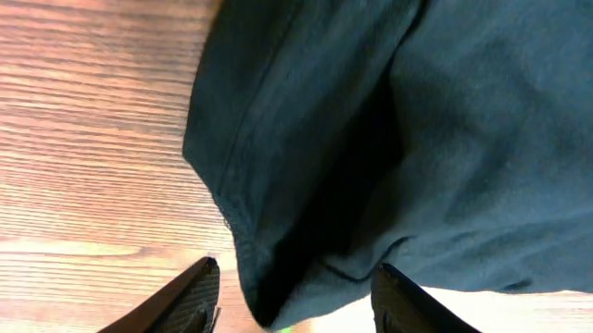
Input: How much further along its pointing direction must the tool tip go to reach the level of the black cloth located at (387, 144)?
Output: roughly 1.3 inches
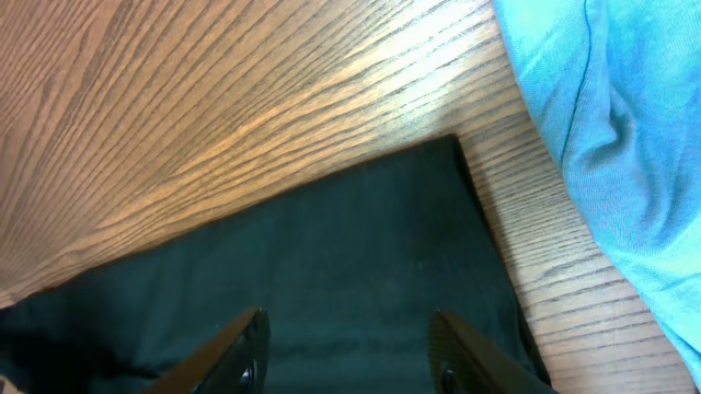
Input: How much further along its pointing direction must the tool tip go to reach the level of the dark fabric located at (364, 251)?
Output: roughly 5.3 inches
